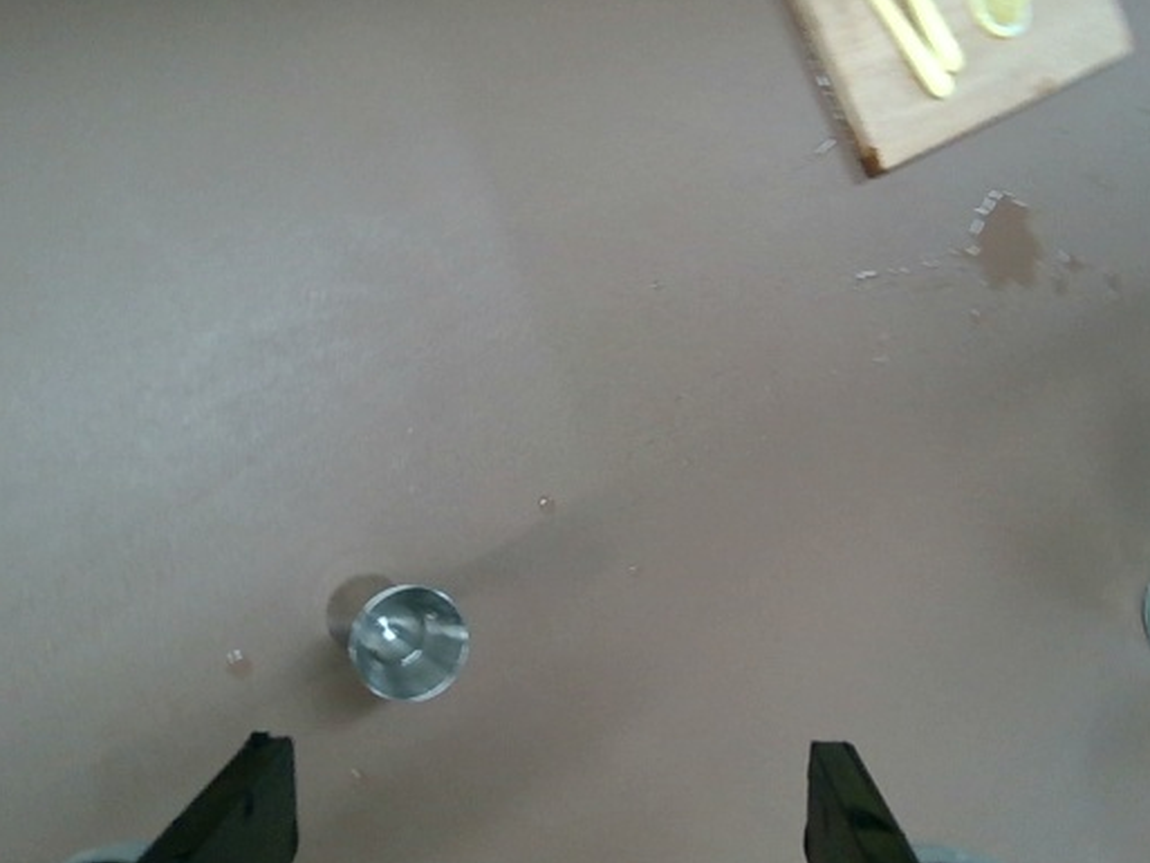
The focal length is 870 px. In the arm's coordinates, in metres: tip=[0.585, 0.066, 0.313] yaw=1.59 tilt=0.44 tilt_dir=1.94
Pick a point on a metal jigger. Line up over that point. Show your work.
Metal jigger: pixel (402, 635)
Spot straight below the gripper: (346, 582)
Offset right in the image ≈ 0.010 m
Offset up in the image ≈ -0.011 m
Image right, in the arm's axes = (cos(yaw), sin(yaw)) = (cos(1.59), sin(1.59)) = (-0.019, 1.000)
Image up, in the arm's axes = (-sin(yaw), cos(yaw)) = (-1.000, -0.019)
Move = offset right * image right + offset up * image up = 0.010 * (-0.019, 1.000) + (-0.011) * (-1.000, -0.019) = (0.011, 0.010) m
New position = tip + move = (0.585, 0.066) + (0.011, 0.010) = (0.596, 0.076) m
Length of the move = sqrt(0.011^2 + 0.010^2) = 0.015 m
Lined up before the move (within 0.02 m)? 0.015 < 0.02, so yes
